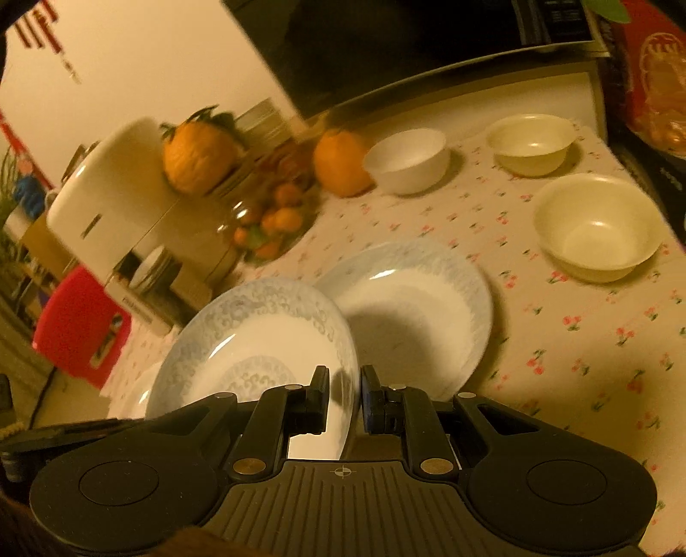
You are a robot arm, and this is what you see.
The image puts the spot at pixel (x=416, y=86) at a depth of 38 cm.
Of the spot at pixel (x=359, y=378) and the spot at pixel (x=578, y=367), the one in front from the camera's view is the spot at pixel (x=359, y=378).
Between the spot at pixel (x=401, y=231) and the spot at pixel (x=230, y=373), the one that comes first in depth is the spot at pixel (x=230, y=373).
The range from the camera to the spot at pixel (x=228, y=304) is 21 cm.
The spot at pixel (x=323, y=315) sits 17 cm from the camera.
